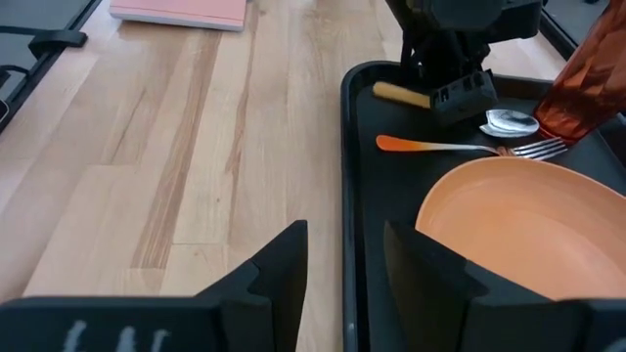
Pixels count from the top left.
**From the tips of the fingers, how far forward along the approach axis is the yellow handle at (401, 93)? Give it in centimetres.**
29.7

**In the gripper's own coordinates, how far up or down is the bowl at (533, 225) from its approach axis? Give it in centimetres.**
down 8.9

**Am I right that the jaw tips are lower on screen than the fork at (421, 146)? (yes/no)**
Yes

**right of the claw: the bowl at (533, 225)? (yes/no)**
Yes

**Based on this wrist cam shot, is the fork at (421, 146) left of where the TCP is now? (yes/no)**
No

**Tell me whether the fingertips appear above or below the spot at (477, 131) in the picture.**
Below

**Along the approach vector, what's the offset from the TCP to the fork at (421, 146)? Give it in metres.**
0.239

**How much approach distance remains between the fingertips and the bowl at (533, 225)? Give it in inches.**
6.5

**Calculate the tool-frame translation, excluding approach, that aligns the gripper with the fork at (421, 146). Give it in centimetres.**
right 10.3 and down 3.3

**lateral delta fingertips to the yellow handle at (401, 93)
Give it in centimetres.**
right 9.1

